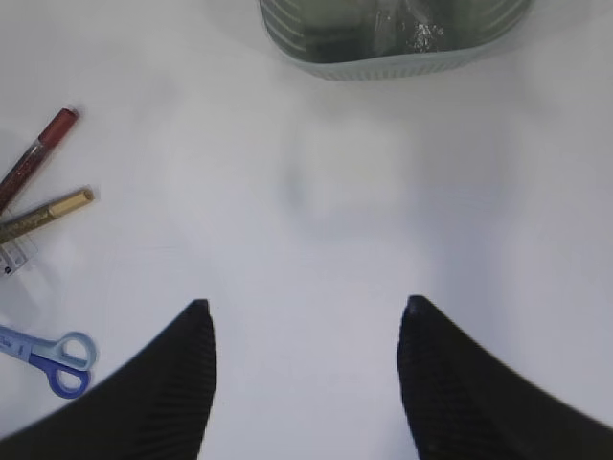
the red glue pen seen at (37, 153) left-right offset from the gripper axis: Left: 20.8 centimetres.
three-part TCP move to the crinkled plastic sheet seen at (416, 34): Right: 8.4 centimetres; up: 5.0 centimetres; forward: 25.4 centimetres.
wrist-cam vertical offset from the gripper's centerline to the basket seen at (382, 43): Up: 4.3 centimetres.
the basket seen at (382, 43) forward offset from fingertips along the gripper's axis: 25.8 centimetres.
the red glue pen seen at (37, 153) ahead of fingertips along the approach axis: 27.0 centimetres.
